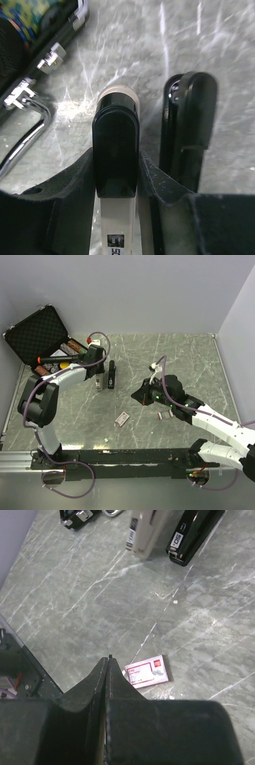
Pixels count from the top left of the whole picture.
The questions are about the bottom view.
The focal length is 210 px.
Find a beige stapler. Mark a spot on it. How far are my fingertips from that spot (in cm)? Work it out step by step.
Where the fingertips would meet: pixel (108, 662), depth ≈ 14.9 cm
Beige stapler: pixel (146, 530), depth ≈ 30.8 cm
Ahead = object depth - fingertip depth = 30.8 - 14.9 = 15.9 cm
Right of the fingertips ≈ 5.1 cm
Down from the fingertips ≈ -17.5 cm
Straight-line distance = √(ahead² + right² + down²) = √(15.9² + 5.1² + (-17.5)²) = 24.2 cm
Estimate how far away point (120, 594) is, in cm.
37.9
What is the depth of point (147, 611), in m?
0.343
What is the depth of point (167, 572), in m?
0.336
